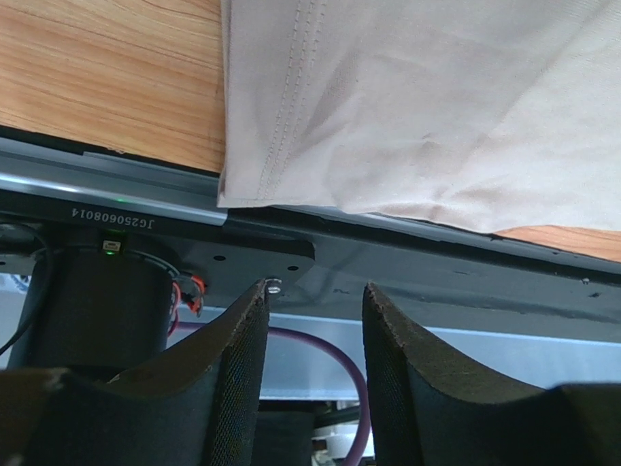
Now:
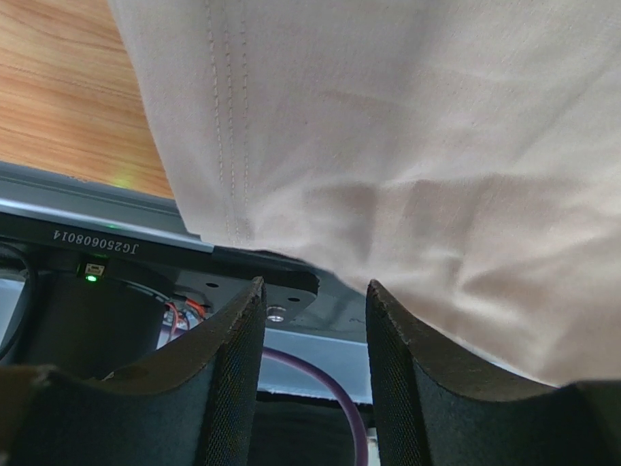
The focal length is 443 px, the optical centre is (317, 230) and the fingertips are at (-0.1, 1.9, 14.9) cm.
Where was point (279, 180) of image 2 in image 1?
[320, 134]
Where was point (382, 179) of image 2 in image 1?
[401, 133]
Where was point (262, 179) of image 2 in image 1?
[308, 133]
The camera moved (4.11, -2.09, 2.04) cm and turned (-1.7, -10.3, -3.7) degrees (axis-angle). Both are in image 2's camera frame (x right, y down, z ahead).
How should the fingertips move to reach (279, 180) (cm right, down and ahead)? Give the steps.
Same point in image 1: (320, 134)
Lens distortion: small
Corrected for the turn = (320, 134) rotated by (1.7, 10.3, 3.7) degrees = (408, 121)
Disparity in x = 408 - 279 = 129 px
Pixels from centre = 408 - 317 = 91 px
Depth = (focal length * move right - pixels from centre * move ahead) / disparity = (443 * 4.11 - 91 * 2.04) / 129 = (1820.73 - 185.64) / 129 = 1635.09 / 129 = 12.7 cm
Right of the camera = (x - centre x) * depth / focal length = (279 - 317) * 12.7 / 443 = -1.1 cm
Down from the camera = (y - centre y) * depth / focal length = (180 - 230) * 12.7 / 443 = -1.4 cm
From the fingertips = (right, down, depth) - fingertips = (-1.1, -1.4, 12.7) - (-0.1, 1.9, 14.9) = (-1.0, -3.3, -2.2) cm
Would closing now pinch that exact spot? no
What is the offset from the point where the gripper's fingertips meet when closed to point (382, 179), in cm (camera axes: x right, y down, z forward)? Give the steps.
Same point in image 1: (401, 133)
Lens distortion: small
Corrected for the turn = (401, 133) rotated by (1.7, 10.3, 3.7) degrees = (495, 122)
Disparity in x = 495 - 382 = 113 px
Pixels from centre = 495 - 317 = 178 px
Depth = (focal length * move right - pixels from centre * move ahead) / disparity = (443 * 4.11 - 178 * 2.04) / 113 = (1820.73 - 363.12) / 113 = 1457.61 / 113 = 12.9 cm
Right of the camera = (x - centre x) * depth / focal length = (382 - 317) * 12.9 / 443 = 1.9 cm
Down from the camera = (y - centre y) * depth / focal length = (179 - 230) * 12.9 / 443 = -1.5 cm
From the fingertips = (right, down, depth) - fingertips = (1.9, -1.5, 12.9) - (-0.1, 1.9, 14.9) = (2.0, -3.4, -2.0) cm
Would closing now pinch that exact spot? no
